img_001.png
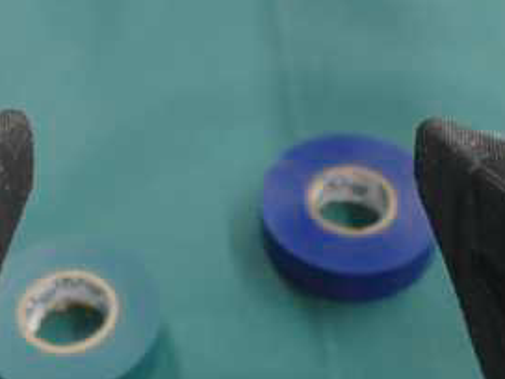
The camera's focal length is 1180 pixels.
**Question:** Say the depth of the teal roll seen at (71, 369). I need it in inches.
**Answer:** approximately 17.2 inches

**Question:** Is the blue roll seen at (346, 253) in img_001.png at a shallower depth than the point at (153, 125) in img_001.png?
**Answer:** yes

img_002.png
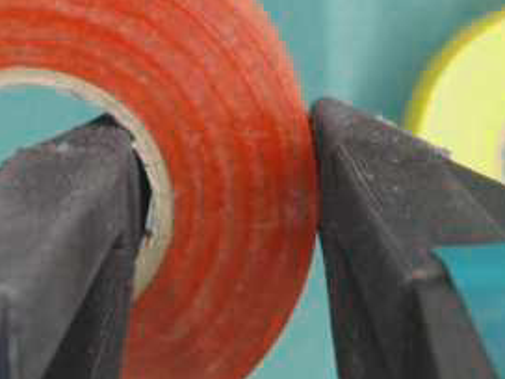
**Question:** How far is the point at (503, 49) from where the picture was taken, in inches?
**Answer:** approximately 11.3 inches

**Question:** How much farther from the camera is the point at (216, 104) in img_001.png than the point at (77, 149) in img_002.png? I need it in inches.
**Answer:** 16.9 inches

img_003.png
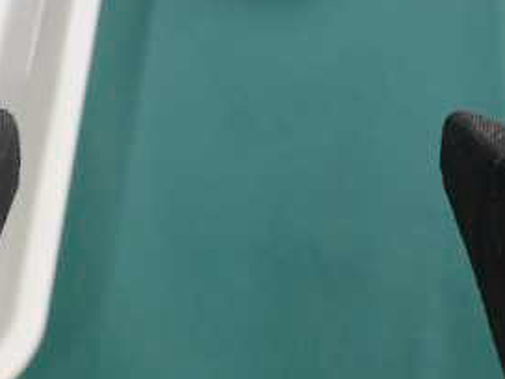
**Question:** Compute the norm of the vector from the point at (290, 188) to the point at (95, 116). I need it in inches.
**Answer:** approximately 3.1 inches

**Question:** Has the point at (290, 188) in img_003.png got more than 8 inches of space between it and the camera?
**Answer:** yes

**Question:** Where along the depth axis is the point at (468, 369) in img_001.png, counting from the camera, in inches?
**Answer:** approximately 18.3 inches

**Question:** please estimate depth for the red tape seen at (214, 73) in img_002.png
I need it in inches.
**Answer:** approximately 5.5 inches

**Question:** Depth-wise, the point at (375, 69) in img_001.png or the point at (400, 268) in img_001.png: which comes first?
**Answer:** the point at (400, 268) in img_001.png

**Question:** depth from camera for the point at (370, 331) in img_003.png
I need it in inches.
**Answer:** approximately 16.1 inches

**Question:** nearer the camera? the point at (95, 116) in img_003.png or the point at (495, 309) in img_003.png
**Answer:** the point at (495, 309) in img_003.png

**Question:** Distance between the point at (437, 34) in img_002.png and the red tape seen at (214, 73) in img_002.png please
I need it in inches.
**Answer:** approximately 6.9 inches

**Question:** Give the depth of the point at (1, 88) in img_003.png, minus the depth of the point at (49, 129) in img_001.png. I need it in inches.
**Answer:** -4.1 inches

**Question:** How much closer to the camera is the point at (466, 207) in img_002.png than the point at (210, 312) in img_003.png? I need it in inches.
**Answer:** 11.8 inches

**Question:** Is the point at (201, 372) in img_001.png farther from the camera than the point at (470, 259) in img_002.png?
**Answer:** yes

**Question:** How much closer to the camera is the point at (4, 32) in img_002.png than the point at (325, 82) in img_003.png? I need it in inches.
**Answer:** 12.4 inches

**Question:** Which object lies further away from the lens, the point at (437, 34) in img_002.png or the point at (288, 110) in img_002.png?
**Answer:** the point at (437, 34) in img_002.png

